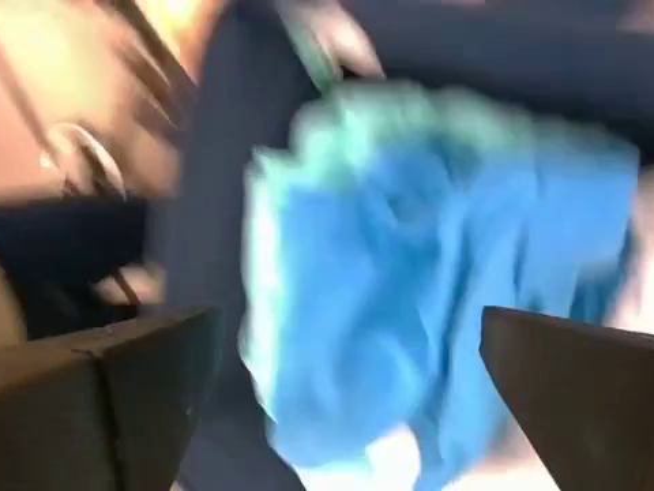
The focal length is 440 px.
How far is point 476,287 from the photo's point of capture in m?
0.172

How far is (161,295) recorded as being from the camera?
251mm

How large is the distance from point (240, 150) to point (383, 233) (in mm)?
84

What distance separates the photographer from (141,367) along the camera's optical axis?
71mm

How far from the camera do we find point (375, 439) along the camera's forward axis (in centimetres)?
18.1

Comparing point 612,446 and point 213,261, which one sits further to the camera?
point 213,261

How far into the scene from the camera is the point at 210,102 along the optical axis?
0.206 metres

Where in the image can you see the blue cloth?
(421, 273)

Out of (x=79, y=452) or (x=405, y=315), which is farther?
(x=405, y=315)

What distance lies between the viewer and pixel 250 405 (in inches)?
10.21

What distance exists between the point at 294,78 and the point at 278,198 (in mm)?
60

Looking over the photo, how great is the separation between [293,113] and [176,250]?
0.098 metres

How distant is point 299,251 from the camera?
0.610 feet

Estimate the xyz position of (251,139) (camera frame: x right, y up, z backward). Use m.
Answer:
(-0.037, 0.051, -0.213)

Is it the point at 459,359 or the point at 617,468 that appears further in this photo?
the point at 459,359

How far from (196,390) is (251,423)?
18.2 cm

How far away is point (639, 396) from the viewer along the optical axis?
67mm

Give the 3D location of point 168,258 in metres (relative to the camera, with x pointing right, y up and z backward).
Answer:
(-0.088, -0.007, -0.243)
